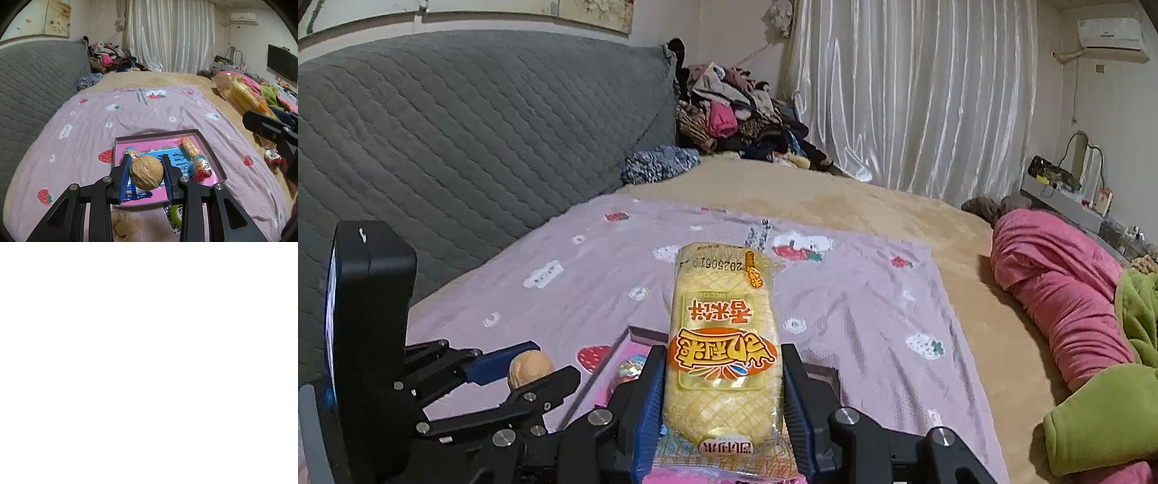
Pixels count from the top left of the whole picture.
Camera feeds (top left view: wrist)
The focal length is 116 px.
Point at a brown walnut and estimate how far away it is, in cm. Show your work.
Location: (146, 171)
Edges: (129, 172), (163, 172)
Span in the image = 163 - 129 = 34 px
Actual span: about 2.9 cm
Depth = focal length * actual span / span in the image = 116 * 2.9 / 34 = 9.9 cm
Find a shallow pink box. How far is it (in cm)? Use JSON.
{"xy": [169, 147], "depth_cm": 37.8}
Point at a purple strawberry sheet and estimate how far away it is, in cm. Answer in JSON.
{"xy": [111, 120], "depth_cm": 47.9}
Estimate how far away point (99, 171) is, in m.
0.298
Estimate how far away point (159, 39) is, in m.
1.860
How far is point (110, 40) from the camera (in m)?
1.800
